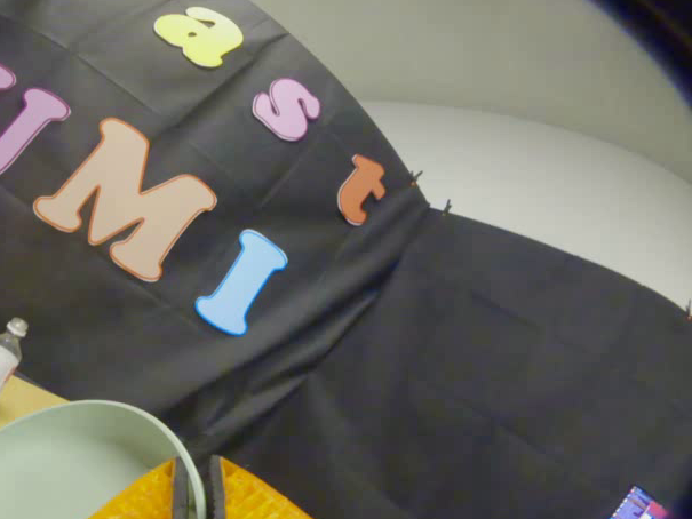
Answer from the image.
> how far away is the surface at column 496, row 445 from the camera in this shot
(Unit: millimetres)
815 millimetres
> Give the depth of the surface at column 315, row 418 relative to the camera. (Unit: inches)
40 inches
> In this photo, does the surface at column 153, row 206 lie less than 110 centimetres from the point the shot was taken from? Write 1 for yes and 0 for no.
1
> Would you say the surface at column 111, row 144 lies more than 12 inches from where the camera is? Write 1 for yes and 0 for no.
1
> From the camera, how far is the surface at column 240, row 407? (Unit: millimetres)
977 millimetres
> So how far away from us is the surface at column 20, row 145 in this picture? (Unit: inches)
21 inches
